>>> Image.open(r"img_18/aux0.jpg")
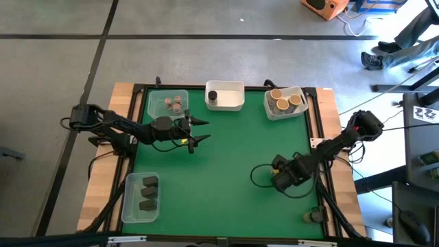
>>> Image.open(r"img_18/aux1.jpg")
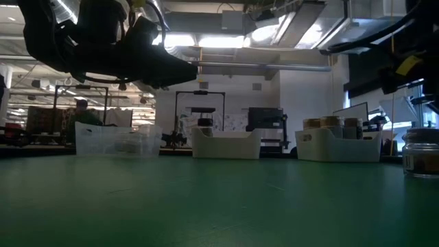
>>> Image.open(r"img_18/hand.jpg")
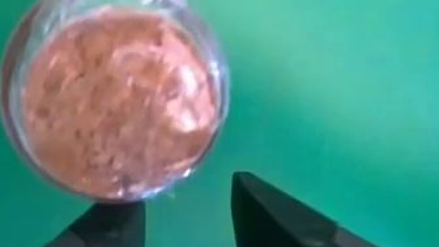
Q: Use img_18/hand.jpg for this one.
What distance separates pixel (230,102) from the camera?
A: The range from the camera to pixel (230,102) is 5.1 in.
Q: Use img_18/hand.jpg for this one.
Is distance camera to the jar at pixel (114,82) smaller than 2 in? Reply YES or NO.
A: NO
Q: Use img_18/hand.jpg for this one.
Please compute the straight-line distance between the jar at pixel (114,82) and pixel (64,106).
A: The Euclidean distance from the jar at pixel (114,82) to pixel (64,106) measures 0.4 in.
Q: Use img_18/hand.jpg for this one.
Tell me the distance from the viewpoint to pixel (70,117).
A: Along the camera's viewing axis, pixel (70,117) is 2.6 in out.
